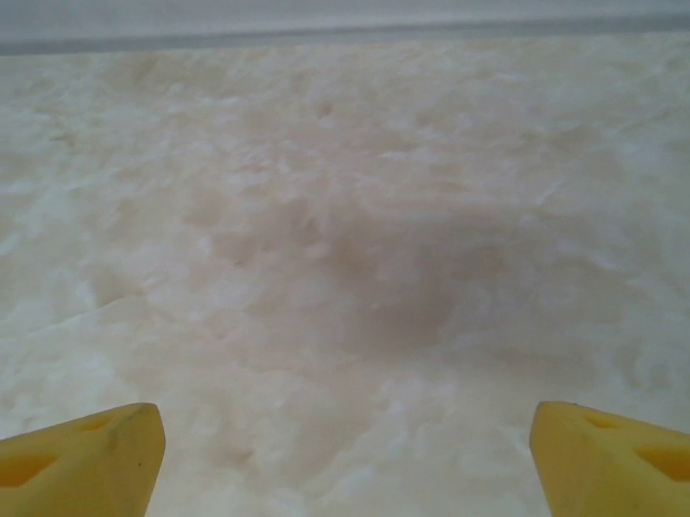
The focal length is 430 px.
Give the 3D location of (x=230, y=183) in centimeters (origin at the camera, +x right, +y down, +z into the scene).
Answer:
(-8.6, -5.9, 31.6)

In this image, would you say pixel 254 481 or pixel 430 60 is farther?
pixel 430 60

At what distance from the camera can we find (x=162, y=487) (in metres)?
0.223

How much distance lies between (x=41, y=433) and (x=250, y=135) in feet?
0.967

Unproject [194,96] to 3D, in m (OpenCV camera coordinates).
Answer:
(-0.131, -0.145, 0.366)

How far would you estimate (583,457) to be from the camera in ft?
0.243

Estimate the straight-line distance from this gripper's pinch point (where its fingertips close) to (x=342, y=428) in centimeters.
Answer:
14.6

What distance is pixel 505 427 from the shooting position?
8.67 inches

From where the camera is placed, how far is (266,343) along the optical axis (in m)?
0.255

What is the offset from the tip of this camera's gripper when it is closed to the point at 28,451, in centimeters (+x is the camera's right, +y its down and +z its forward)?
(-5.3, -0.4, -2.3)

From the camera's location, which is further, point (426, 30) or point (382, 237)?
point (426, 30)

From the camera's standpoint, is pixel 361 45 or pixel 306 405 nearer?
pixel 306 405

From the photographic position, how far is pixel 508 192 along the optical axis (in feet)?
0.941

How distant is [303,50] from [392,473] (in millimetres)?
347

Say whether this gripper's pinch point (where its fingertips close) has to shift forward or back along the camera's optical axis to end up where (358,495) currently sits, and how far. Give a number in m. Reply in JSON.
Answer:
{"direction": "forward", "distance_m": 0.119}

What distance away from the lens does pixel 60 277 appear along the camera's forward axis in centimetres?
29.4

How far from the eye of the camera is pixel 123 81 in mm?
388

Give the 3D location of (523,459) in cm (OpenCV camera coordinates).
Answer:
(9.0, 9.9, 21.2)

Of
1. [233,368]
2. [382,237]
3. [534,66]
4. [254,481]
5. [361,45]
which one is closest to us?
[254,481]

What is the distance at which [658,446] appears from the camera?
69mm

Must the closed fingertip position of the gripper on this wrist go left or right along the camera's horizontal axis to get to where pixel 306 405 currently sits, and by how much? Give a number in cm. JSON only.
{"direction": "left", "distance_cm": 2.2}

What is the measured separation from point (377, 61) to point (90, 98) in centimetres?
26.2

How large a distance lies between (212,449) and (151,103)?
0.968ft

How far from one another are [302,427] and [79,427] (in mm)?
166

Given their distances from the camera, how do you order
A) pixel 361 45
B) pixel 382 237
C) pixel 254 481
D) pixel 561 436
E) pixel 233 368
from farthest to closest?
pixel 361 45 > pixel 382 237 > pixel 233 368 > pixel 254 481 > pixel 561 436

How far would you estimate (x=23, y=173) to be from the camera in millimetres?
346

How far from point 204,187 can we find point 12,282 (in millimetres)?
149
